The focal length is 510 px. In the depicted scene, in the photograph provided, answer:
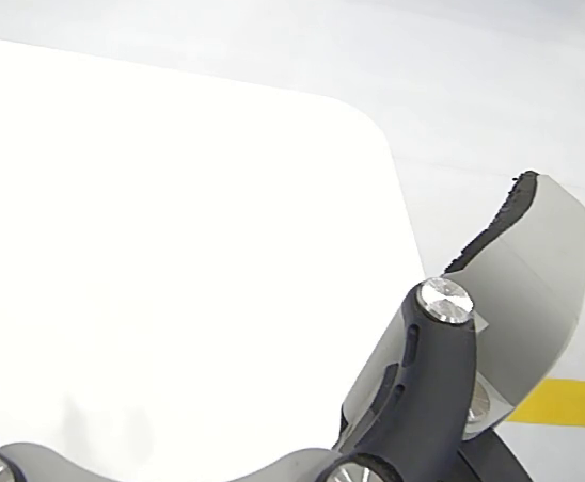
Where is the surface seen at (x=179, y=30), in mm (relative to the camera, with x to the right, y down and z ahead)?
(-352, -654, 1488)

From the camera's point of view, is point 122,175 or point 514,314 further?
point 122,175

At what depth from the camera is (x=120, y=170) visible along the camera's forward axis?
34.3cm

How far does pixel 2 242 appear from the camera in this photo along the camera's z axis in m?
0.290

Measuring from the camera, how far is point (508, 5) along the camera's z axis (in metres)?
2.277

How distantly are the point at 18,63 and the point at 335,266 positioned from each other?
29.4 cm

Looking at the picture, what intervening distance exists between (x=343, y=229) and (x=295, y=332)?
0.086m

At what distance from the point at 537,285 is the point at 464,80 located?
6.223ft

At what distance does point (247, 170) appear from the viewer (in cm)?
37.6

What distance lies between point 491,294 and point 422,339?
18 mm

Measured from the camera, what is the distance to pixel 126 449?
0.257 meters

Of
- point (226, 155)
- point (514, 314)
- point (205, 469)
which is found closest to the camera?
point (514, 314)

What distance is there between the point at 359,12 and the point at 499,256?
6.536 feet

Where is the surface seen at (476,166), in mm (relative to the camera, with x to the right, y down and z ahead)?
(526, -222, 1574)

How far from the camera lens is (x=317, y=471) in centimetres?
7.1

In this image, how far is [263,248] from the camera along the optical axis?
1.124 feet

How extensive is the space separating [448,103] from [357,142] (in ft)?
4.633

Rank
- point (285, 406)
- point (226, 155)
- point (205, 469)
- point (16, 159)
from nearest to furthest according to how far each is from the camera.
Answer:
point (205, 469) → point (285, 406) → point (16, 159) → point (226, 155)

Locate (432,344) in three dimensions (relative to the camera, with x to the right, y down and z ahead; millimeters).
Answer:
(21, 15, 86)

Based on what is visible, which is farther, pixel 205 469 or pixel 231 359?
pixel 231 359

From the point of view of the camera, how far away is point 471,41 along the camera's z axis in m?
2.003

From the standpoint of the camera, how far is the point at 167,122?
381mm

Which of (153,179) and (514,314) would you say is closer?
(514,314)
